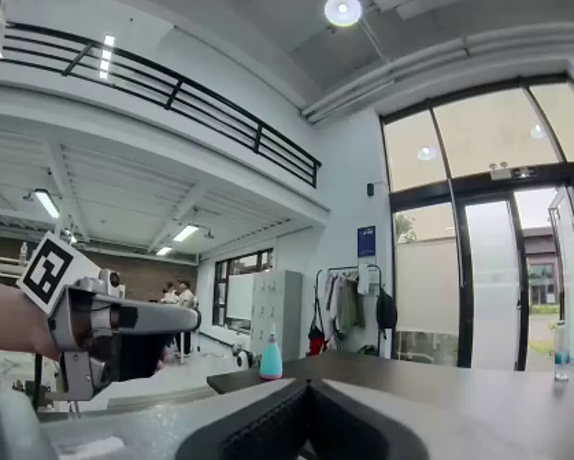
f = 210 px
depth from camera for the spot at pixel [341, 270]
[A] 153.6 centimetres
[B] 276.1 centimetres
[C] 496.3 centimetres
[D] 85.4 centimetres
B
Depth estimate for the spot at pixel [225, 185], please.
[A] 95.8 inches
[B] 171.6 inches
A
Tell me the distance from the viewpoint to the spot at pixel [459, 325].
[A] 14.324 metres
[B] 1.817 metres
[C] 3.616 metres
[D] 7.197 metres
B
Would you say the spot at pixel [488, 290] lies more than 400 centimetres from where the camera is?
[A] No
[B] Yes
A
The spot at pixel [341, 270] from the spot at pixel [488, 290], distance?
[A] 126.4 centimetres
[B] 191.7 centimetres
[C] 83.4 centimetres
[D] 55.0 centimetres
B
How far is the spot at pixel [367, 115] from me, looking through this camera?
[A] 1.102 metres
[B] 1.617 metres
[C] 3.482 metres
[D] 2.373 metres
C
